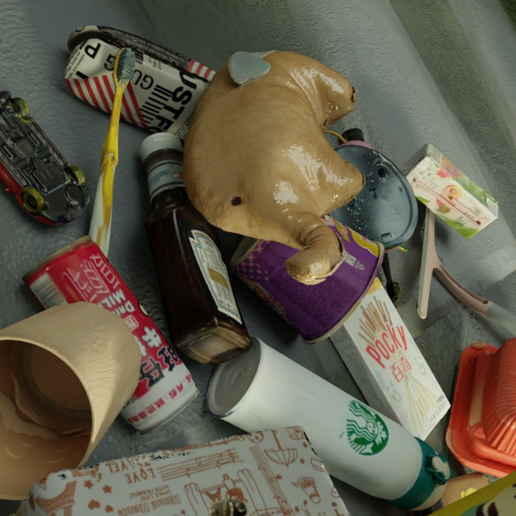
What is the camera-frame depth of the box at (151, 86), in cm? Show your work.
Opposite edges: (67, 40), (199, 99)
Actual size across the view ≈ 12.6 cm
Size in pixels = sqrt((199 - 67)^2 + (99 - 40)^2) = 145 px
Focal length ≈ 660 px
Depth = focal length * actual size / size in pixels = 660 * 12.6 / 145 = 57.4 cm
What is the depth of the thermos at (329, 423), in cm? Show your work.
Opposite edges: (216, 367), (445, 485)
Actual size across the view ≈ 21.2 cm
Size in pixels = sqrt((445 - 216)^2 + (485 - 367)^2) = 258 px
Depth = focal length * actual size / size in pixels = 660 * 21.2 / 258 = 54.2 cm
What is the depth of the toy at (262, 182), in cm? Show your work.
Opposite edges: (299, 53), (300, 282)
Actual size across the view ≈ 17.5 cm
Size in pixels = sqrt((300 - 299)^2 + (282 - 53)^2) = 229 px
Depth = focal length * actual size / size in pixels = 660 * 17.5 / 229 = 50.4 cm
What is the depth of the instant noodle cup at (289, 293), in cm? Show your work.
Opposite edges: (243, 239), (338, 329)
Actual size across the view ≈ 11.4 cm
Size in pixels = sqrt((338 - 243)^2 + (329 - 239)^2) = 131 px
Depth = focal length * actual size / size in pixels = 660 * 11.4 / 131 = 57.4 cm
